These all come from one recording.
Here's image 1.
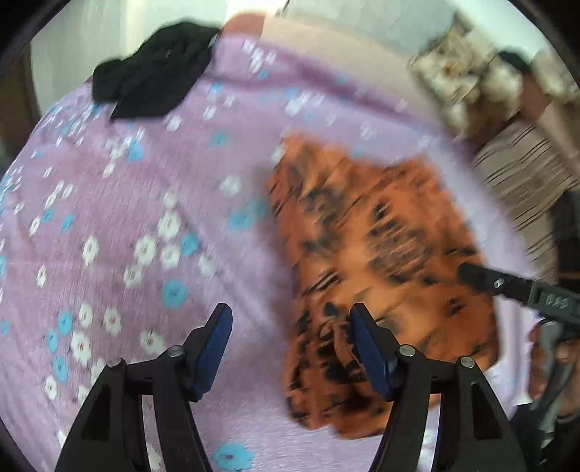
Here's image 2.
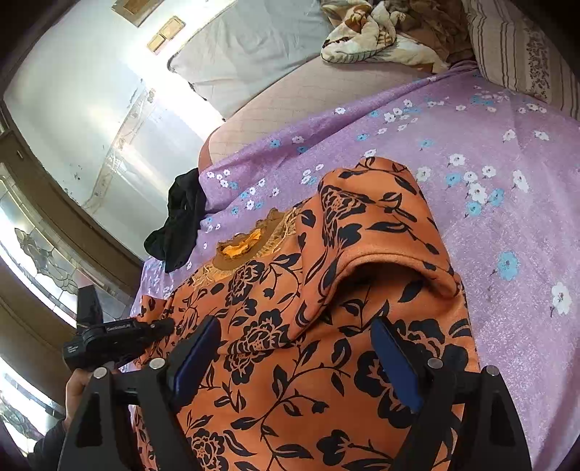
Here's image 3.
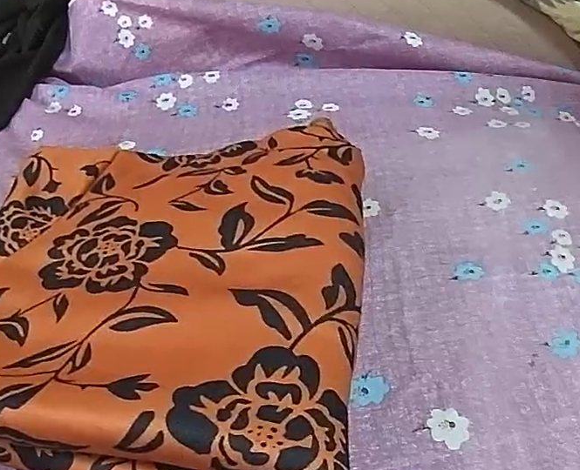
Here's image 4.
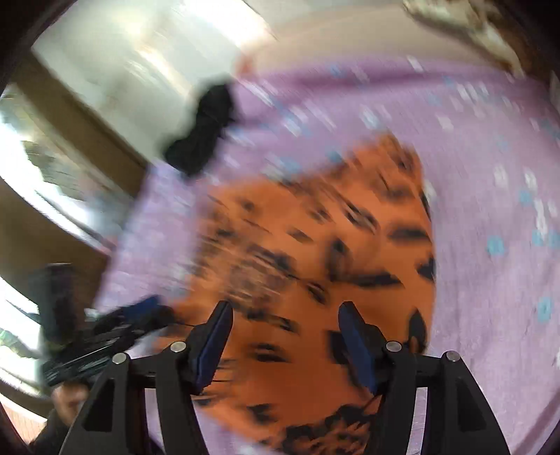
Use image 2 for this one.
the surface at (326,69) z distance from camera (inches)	15.2
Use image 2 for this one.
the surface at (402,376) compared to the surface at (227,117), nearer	surface at (402,376)
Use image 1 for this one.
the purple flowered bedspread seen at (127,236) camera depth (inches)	6.5
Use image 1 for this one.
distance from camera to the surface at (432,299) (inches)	5.9
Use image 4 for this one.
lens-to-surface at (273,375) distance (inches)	5.0
